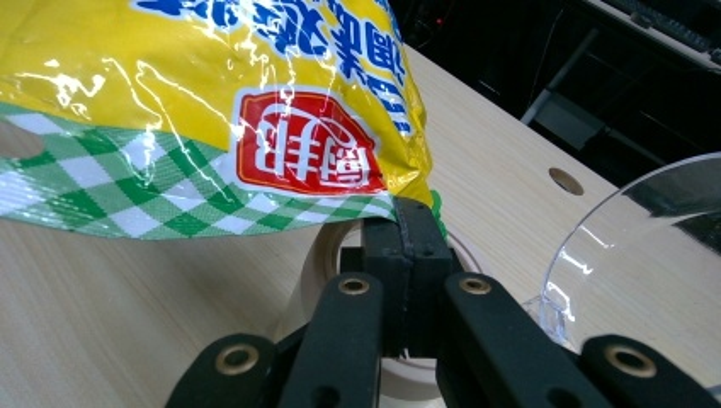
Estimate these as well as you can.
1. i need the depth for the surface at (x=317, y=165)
around 0.09 m
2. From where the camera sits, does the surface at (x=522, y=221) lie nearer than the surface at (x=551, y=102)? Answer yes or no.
yes
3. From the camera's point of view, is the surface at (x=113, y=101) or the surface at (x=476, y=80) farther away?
the surface at (x=476, y=80)
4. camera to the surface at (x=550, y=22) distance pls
around 1.57 m
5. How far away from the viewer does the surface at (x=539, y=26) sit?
around 1.63 m
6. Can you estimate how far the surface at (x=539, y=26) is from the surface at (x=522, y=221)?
around 1.63 m
